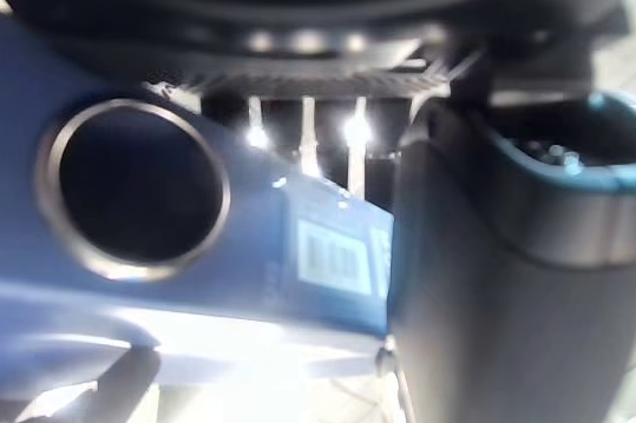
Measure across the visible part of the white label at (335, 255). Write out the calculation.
True size ~ 1.3 cm
Edge pixels: (328, 286), (340, 235)
Apparent size = sqrt((340 - 328)**2 + (286 - 235)**2) = 52 px
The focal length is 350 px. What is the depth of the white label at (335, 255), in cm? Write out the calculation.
Depth = focal length * true size / apparent size = 350 * 1.3 / 52 = 8.8 cm
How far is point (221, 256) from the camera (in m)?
0.07
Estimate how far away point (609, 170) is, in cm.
4.7
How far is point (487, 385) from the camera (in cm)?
6.5
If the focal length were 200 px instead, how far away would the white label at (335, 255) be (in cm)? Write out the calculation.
Depth = focal length * true size / apparent size = 200 * 1.3 / 52 = 5.0 cm
